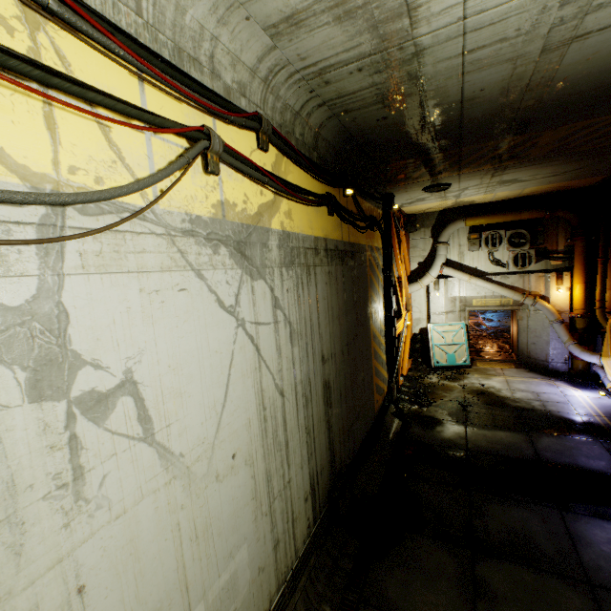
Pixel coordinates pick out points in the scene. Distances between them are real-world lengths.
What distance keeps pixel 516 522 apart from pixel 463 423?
12.0 feet

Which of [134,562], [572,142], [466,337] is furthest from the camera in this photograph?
[466,337]

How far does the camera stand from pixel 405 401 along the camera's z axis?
10.4m

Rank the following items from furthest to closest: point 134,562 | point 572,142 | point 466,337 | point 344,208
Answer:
point 466,337
point 572,142
point 344,208
point 134,562

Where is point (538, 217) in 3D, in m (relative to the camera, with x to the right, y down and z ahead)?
(9.23, -3.49, 12.08)

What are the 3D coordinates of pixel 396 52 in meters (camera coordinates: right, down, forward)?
(1.02, -2.82, 3.42)

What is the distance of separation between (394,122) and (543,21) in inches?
85.7

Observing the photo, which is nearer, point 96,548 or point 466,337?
point 96,548

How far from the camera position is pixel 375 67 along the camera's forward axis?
363 centimetres

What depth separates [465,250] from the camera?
45.2 ft

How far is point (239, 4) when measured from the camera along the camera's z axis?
2.64 meters

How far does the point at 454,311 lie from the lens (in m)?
14.2

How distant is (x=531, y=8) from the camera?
2.94 meters

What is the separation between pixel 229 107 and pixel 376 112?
2.69 meters

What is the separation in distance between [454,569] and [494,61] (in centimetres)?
719

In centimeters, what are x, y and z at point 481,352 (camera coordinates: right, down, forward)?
(893, 240, 1548)

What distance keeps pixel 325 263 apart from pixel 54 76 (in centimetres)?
403

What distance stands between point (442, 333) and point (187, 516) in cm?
1345

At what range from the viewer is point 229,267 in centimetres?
306

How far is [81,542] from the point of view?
1.83 m

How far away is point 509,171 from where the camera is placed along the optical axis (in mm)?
8500

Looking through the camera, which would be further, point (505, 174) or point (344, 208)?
point (505, 174)

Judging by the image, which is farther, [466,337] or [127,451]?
[466,337]
